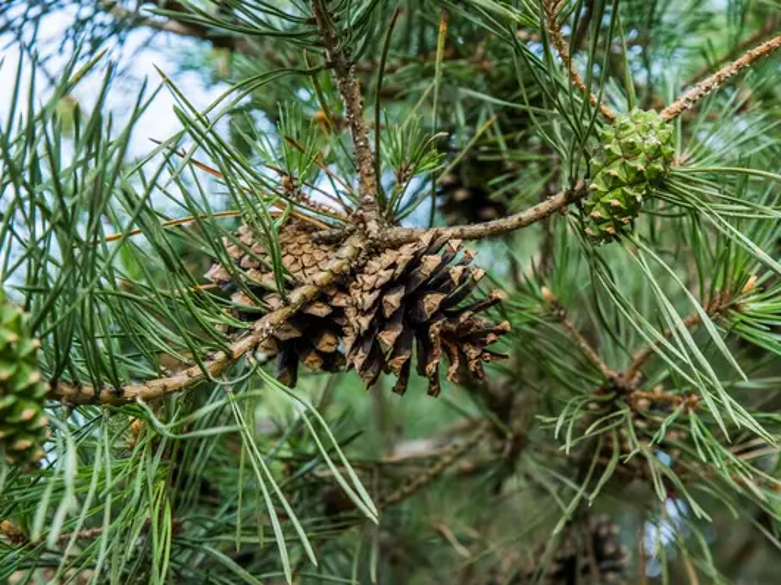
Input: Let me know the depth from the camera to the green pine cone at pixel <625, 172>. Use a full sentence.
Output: The green pine cone at pixel <625, 172> appears at a camera distance of 41.0 cm.
